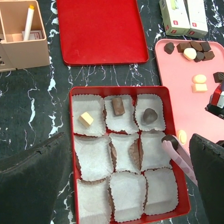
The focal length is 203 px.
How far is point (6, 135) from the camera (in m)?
0.365
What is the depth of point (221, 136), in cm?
49.5
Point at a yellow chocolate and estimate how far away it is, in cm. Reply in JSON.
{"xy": [86, 119], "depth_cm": 38.5}
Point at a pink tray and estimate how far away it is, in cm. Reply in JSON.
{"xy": [180, 75], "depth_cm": 51.1}
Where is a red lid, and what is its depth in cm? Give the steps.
Pixel: (101, 30)
Edges: (59, 33), (143, 30)
Apparent size = √((143 - 59)² + (33 - 30)²) = 84 px
Actual size ≈ 20.5 cm
Depth = focal length · actual size / apparent size = 203 · 20.5 / 84 = 49.5 cm
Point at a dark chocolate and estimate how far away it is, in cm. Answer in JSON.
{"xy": [169, 139], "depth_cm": 36.3}
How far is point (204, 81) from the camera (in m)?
0.515
